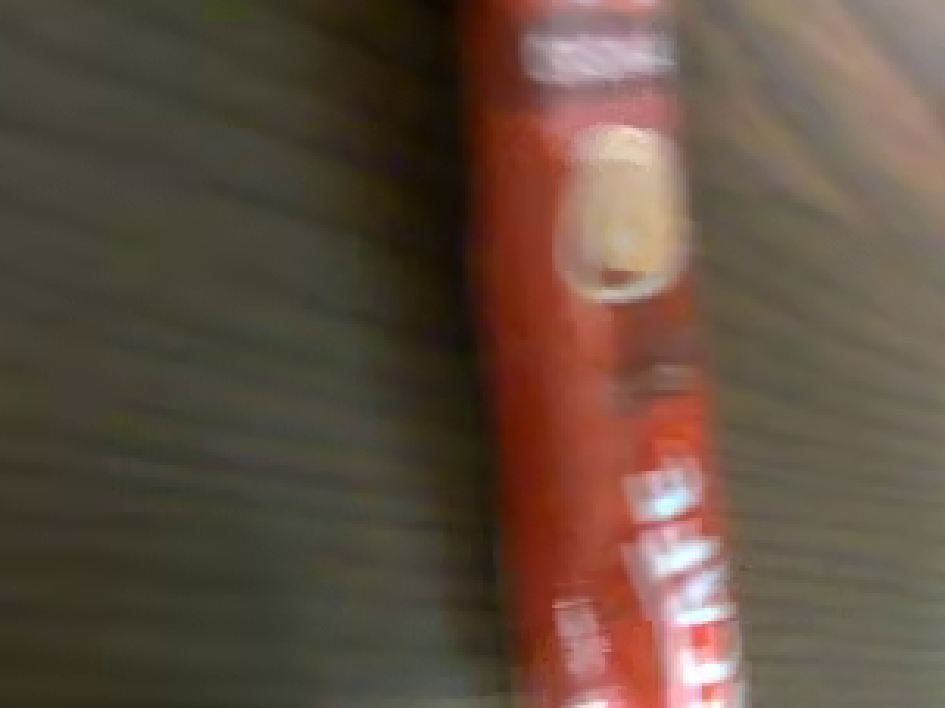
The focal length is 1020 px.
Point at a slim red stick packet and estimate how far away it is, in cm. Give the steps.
Position in the image: (594, 391)
Endpoints: (500, 491), (708, 473)
Span in pixels = sqrt((708 - 500)^2 + (491 - 473)^2) = 209 px
Real span ≈ 2.1 cm
Depth = focal length * real span / span in pixels = 1020 * 2.1 / 209 = 10.2 cm
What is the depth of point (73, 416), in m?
0.078
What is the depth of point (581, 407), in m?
0.093
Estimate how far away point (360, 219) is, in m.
0.092
